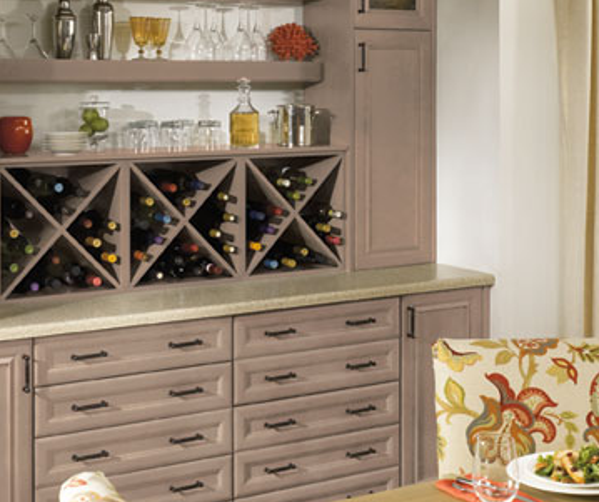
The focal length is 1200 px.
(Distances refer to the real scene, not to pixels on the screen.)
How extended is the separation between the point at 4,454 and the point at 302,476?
1.08 metres

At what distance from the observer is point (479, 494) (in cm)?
214

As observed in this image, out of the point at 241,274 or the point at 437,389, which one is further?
the point at 241,274

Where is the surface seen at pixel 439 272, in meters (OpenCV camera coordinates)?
(0.52, 0.08, 4.47)

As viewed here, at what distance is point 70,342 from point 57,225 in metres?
0.45

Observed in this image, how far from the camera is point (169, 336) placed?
12.3ft

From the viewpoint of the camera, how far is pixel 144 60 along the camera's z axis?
408 centimetres

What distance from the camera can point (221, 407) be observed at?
388 centimetres

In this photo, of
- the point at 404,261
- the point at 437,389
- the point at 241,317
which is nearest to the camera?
the point at 437,389

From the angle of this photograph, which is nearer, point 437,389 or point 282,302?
point 437,389

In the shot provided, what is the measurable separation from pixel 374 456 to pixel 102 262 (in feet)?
3.87

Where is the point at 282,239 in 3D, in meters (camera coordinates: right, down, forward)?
(-0.06, -0.04, 4.52)

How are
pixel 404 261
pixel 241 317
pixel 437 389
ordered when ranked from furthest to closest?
pixel 404 261 → pixel 241 317 → pixel 437 389

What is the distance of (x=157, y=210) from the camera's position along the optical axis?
4.04m

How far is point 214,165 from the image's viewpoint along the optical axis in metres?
4.21

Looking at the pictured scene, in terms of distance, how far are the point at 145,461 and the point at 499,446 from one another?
1.82m

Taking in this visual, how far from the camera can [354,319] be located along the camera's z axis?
4.13 m

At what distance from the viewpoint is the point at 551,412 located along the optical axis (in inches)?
113

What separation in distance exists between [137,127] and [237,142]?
44 cm

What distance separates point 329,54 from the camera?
4.45 metres

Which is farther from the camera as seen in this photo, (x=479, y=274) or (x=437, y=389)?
(x=479, y=274)

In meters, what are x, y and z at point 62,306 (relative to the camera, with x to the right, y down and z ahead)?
(-0.74, 0.17, 3.72)

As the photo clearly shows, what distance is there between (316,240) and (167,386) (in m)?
0.94
